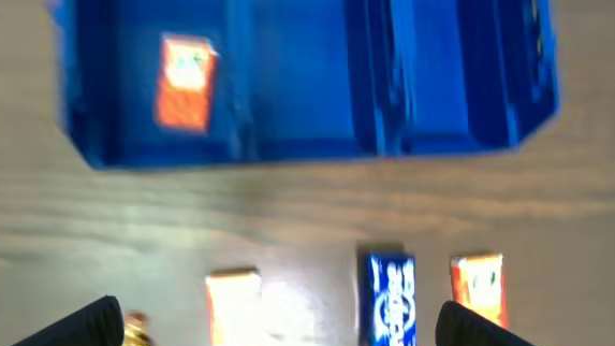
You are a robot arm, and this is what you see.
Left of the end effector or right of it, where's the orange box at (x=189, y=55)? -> left
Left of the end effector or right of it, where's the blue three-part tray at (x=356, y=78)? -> right
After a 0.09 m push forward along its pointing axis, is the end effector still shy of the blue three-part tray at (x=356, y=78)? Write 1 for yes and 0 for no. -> 1
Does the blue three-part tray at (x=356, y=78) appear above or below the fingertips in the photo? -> above
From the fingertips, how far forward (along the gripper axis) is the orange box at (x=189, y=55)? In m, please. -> 0.19 m
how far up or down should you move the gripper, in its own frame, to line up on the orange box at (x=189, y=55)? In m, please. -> 0.05 m up
